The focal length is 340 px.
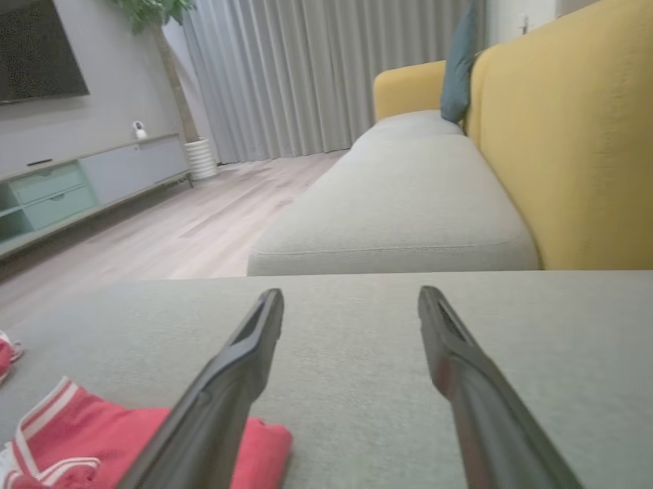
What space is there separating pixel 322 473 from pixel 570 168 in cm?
51.2

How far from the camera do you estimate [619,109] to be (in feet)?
1.275

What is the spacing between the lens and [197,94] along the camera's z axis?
392.0 cm

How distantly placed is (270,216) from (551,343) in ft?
6.073

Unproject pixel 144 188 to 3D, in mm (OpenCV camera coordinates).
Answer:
(-1411, -432, 2707)

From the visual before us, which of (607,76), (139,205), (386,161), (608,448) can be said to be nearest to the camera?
(608,448)

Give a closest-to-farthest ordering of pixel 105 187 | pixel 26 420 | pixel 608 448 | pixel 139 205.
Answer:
pixel 608 448
pixel 26 420
pixel 105 187
pixel 139 205

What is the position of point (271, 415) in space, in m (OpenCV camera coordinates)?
(-0.042, 0.132, 0.249)

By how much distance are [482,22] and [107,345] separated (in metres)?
3.750

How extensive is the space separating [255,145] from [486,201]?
147.97 inches

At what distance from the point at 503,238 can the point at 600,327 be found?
12.30 inches

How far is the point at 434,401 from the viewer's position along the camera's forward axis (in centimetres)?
23.2

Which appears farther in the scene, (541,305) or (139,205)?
(139,205)

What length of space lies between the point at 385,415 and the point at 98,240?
2.489 metres

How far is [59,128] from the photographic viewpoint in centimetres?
244.4

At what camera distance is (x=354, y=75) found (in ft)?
11.517

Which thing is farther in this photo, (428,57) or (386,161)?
(428,57)

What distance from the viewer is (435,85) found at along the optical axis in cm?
249.8

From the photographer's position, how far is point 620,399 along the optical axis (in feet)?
0.673

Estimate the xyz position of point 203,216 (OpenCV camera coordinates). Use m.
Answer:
(-0.812, -0.182, 2.275)

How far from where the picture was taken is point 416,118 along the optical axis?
2177 millimetres

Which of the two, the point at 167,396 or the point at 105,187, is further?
the point at 105,187

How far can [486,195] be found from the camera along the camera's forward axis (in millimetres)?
713
